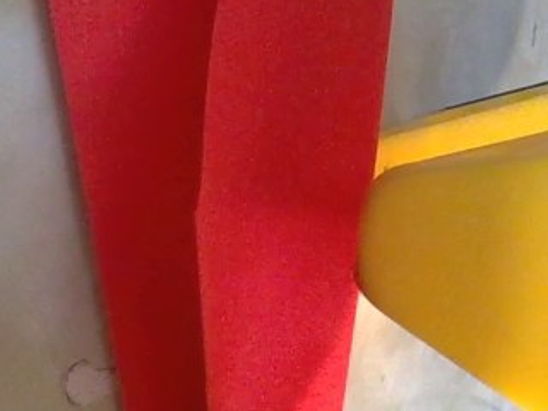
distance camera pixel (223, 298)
about 0.091 meters

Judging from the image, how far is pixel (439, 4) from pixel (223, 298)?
about 0.088 meters

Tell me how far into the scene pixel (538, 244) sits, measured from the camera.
about 0.065 meters

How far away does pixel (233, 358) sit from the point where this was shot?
about 0.093 meters

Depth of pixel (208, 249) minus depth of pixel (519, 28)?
about -0.098 meters

